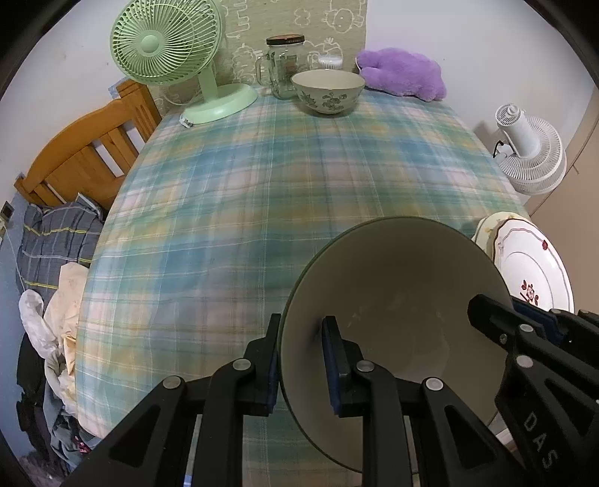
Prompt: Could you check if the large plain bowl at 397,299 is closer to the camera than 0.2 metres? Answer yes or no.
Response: yes

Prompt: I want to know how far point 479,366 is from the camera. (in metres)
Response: 0.096 metres

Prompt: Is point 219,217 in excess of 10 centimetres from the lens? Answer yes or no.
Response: yes

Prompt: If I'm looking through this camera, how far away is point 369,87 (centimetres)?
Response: 40.5 centimetres

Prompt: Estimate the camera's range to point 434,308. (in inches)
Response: 5.0 inches

